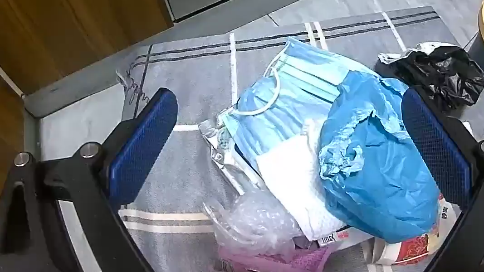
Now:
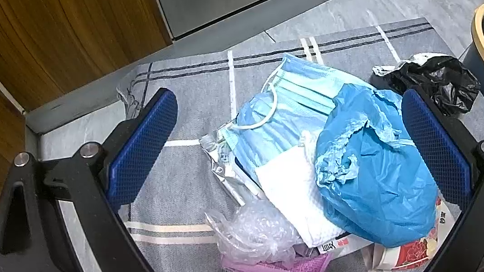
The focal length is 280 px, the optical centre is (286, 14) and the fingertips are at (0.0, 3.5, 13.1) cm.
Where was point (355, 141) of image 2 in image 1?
[360, 131]
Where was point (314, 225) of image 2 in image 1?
[315, 217]
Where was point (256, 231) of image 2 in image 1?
[255, 222]
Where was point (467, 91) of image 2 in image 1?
[474, 84]
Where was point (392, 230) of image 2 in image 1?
[394, 225]
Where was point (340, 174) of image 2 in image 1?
[345, 166]
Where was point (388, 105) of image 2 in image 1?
[394, 95]
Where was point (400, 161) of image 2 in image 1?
[405, 153]
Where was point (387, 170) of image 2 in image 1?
[391, 162]
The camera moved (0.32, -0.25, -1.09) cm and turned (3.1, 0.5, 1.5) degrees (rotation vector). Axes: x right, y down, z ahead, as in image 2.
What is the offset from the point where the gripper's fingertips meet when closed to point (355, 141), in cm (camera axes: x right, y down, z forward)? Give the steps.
Same point in image 1: (360, 131)
Lens distortion: too large to triangulate
Estimated depth ≈ 22.1 cm
Right of the camera ≈ 6.0 cm
Down from the camera ≈ 11.0 cm
Offset = (right, down, depth) − fingertips = (6.0, 11.0, 22.1) − (0.0, 3.5, 13.1) = (6.0, 7.5, 9.0) cm
Between the fingers? no
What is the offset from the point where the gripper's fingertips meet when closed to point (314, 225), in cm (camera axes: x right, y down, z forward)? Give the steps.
Same point in image 1: (315, 217)
Lens distortion: too large to triangulate
Estimated depth ≈ 17.9 cm
Right of the camera ≈ 2.3 cm
Down from the camera ≈ 17.0 cm
Offset = (right, down, depth) − fingertips = (2.3, 17.0, 17.9) − (0.0, 3.5, 13.1) = (2.3, 13.5, 4.8) cm
Between the fingers? no
